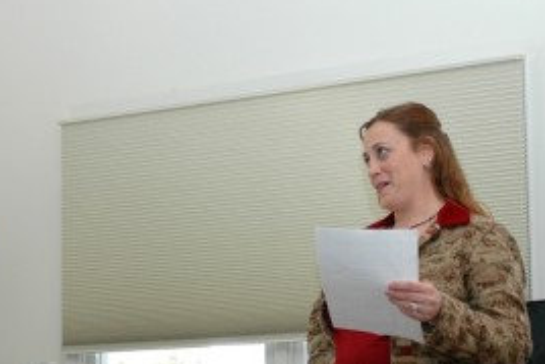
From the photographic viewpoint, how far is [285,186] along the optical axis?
557 centimetres

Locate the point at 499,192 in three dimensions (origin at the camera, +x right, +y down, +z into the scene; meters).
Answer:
(0.76, 0.03, 5.13)

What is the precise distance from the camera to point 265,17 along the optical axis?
18.8ft

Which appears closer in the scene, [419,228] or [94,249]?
[419,228]

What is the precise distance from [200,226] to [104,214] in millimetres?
428

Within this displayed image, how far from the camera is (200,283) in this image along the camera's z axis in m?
5.72

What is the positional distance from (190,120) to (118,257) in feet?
1.93

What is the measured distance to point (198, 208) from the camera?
576cm

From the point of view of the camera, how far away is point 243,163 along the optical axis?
18.6 feet

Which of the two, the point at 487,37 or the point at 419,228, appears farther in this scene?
the point at 487,37

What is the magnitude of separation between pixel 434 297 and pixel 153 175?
3045 millimetres

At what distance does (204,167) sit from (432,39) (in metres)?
1.00

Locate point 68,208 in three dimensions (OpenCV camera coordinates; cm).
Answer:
(-79, 10, 604)

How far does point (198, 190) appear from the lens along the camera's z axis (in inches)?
227

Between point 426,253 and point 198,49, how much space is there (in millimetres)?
2789

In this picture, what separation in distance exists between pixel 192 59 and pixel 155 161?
41 cm

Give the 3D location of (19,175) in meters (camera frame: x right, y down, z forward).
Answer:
(-1.01, -0.02, 6.21)

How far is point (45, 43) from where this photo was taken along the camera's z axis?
6.23 m

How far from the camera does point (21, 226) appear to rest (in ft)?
20.2

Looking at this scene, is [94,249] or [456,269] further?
[94,249]

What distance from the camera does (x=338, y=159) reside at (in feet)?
18.0
